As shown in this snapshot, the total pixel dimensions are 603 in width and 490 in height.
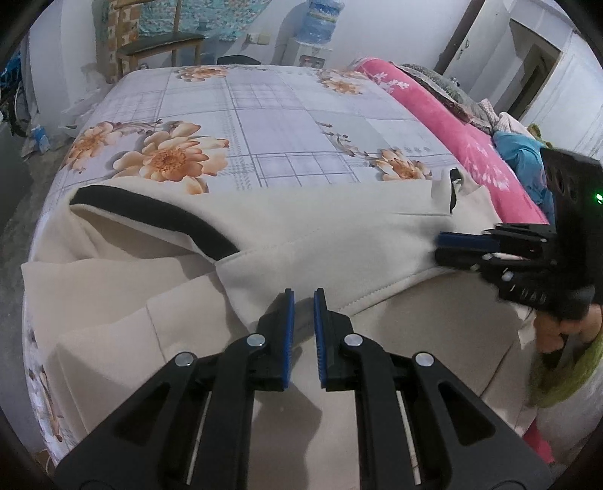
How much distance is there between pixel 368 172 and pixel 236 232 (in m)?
0.180

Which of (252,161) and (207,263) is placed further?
(252,161)

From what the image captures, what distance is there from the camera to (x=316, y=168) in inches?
8.69

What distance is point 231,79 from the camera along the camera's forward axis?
305mm

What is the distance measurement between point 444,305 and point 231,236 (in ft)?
0.540

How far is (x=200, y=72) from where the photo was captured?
305 millimetres

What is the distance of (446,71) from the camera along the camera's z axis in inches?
59.48

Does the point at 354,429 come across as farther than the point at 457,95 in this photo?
No

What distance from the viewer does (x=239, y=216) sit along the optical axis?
12.6cm

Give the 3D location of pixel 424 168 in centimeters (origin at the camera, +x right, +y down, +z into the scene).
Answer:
(17.4, -10.4, 29.0)

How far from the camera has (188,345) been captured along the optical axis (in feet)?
0.311

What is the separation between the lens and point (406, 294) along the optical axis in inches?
6.01

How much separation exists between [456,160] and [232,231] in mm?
404

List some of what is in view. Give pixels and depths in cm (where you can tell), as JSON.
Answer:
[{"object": "black trim band", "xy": [150, 215]}, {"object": "bed sheet", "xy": [263, 124], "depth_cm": 24.1}, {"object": "large cream garment", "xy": [339, 241], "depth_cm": 13.6}, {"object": "pink blanket", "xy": [452, 124], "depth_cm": 38.8}, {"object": "water dispenser", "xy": [321, 22]}, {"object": "chair", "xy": [161, 37]}]

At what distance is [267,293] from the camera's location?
0.373 ft

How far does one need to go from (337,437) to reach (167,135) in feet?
0.951

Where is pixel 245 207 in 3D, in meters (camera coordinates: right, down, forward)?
(-0.034, -0.020, 0.135)

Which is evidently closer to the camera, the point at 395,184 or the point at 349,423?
the point at 349,423
